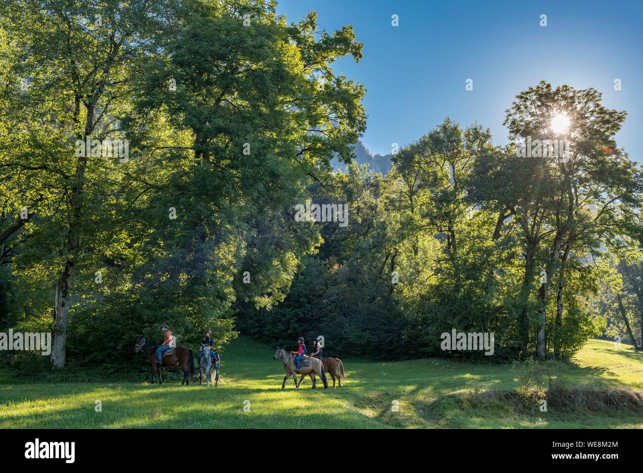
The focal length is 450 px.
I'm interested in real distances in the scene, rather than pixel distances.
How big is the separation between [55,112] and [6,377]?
13.4 m

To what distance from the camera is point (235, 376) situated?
93.6 ft

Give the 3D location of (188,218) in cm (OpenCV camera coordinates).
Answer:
(-624, -84, 2117)

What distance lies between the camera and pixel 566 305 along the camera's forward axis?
33.9m

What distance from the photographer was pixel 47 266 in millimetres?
22656

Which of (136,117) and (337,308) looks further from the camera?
(337,308)

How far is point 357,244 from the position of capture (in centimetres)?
4838

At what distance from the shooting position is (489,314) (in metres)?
33.4

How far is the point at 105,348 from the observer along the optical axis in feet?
75.1

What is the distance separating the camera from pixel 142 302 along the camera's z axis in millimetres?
21547

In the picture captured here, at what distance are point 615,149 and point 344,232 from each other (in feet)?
93.3

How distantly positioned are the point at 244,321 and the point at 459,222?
1121 inches

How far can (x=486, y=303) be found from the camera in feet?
103

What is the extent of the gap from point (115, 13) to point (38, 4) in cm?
341

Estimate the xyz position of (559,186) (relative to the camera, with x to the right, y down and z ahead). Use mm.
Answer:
(16374, -3476, 31062)

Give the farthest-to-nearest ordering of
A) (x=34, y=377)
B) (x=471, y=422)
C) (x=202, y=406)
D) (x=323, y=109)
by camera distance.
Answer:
(x=323, y=109) → (x=34, y=377) → (x=471, y=422) → (x=202, y=406)

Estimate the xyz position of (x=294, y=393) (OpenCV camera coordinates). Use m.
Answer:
(-1.00, 5.73, 16.42)

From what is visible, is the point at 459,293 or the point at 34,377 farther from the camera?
the point at 459,293

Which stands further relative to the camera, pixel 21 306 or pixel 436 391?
pixel 21 306

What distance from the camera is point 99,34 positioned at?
2322cm

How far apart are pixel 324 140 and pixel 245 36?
380 inches

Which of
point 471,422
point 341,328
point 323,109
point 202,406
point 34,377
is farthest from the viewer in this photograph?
point 341,328

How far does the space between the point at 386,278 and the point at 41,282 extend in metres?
30.2
